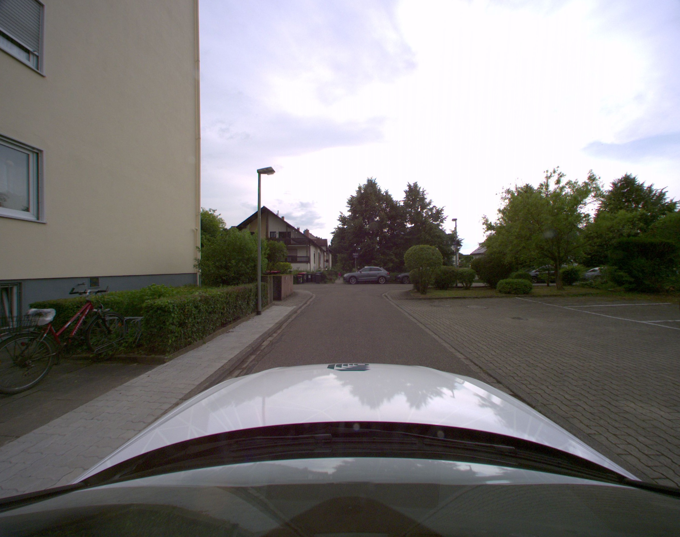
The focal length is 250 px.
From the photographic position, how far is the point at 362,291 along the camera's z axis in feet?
52.6

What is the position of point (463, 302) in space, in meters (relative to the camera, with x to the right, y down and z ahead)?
(5.15, 1.51, 11.08)

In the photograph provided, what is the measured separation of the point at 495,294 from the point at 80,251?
15.0 metres

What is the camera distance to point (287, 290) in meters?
12.4

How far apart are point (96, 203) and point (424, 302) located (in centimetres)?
1107

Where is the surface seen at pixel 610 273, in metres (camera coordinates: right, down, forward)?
(13.25, 0.33, 12.68)

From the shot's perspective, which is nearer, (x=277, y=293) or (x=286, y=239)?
(x=277, y=293)

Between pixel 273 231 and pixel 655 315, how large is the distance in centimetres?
3968

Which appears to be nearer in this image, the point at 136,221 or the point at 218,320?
the point at 218,320

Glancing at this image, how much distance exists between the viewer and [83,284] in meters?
5.56

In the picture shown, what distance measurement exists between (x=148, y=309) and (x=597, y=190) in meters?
16.6

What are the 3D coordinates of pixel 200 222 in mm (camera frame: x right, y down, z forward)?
(-5614, -1695, 9890)

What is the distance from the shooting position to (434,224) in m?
24.9

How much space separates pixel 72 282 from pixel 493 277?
1774 cm

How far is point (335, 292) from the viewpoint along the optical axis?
626 inches

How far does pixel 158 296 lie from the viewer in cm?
485

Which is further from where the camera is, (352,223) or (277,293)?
(352,223)

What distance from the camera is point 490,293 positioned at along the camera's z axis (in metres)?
12.9

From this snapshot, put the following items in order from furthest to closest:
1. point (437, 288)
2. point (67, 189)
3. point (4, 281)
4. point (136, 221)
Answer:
point (437, 288)
point (136, 221)
point (67, 189)
point (4, 281)

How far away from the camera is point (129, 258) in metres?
6.74

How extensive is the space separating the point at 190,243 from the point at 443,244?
23611mm

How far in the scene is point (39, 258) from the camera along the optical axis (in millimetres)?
4786

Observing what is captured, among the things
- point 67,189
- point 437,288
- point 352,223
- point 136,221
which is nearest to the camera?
point 67,189
